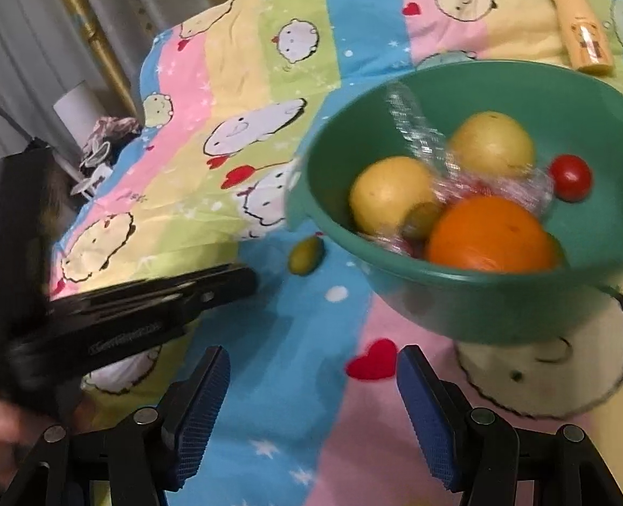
Next: the spot at pixel [527, 447] or the spot at pixel [152, 66], which is closer to the camera?
=> The spot at pixel [527, 447]
how far away is the spot at pixel [399, 189] from the spot at pixel [298, 465]
Measure in millimetres. Roughly is fine.
=> ~151 mm
how far away is the spot at pixel [217, 277] from the camera in this shot
Measure in millimetres. Roughly is fine.
=> ~186 mm
What's the as-the-crow-flies distance from the spot at pixel [527, 447] to the spot at pixel [485, 374], in millimetres? Roughly is fine.
=> ~76 mm
Looking at this photo, would you say the spot at pixel [399, 189] is nearer to the camera than the spot at pixel [298, 465]?
=> No
How far do you reckon the spot at pixel [217, 277] is from the spot at pixel [152, 66], in millimetres? Roughly is fine.
=> ~626 mm
The spot at pixel [485, 374] vs the spot at pixel [506, 305]: is the first one nearer the camera?
=> No
